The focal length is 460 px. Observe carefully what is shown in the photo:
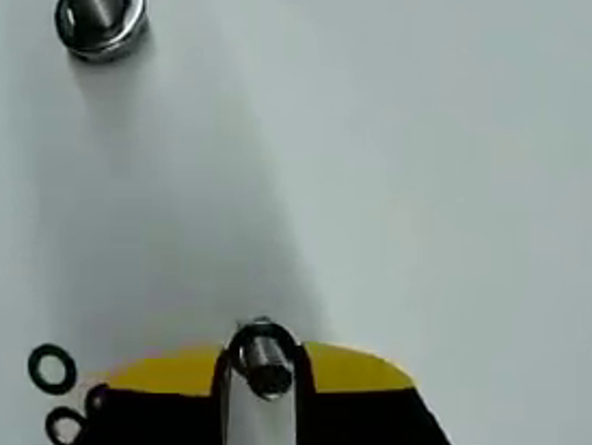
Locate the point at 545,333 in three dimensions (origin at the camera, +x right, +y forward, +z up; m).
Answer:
(0.103, 0.165, -0.049)

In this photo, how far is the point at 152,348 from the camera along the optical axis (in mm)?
148

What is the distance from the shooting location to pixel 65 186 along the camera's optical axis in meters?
0.151

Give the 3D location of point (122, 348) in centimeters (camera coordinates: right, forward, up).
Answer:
(-5.9, 14.7, -4.6)

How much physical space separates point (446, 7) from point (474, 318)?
13.2cm

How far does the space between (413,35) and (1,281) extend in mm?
192

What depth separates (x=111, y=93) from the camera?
158mm

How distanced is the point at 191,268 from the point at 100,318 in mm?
37

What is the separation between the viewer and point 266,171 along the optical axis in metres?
0.161

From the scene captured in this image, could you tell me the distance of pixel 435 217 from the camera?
0.543ft

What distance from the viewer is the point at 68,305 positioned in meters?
0.146

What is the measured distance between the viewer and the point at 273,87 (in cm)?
16.5

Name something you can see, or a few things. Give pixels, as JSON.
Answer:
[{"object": "washer", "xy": [262, 357]}]

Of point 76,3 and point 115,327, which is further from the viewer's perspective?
point 115,327

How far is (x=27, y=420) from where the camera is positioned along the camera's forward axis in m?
0.138

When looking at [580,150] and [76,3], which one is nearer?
[76,3]

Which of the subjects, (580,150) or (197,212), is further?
(580,150)

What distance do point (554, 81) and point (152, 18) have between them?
0.182 metres
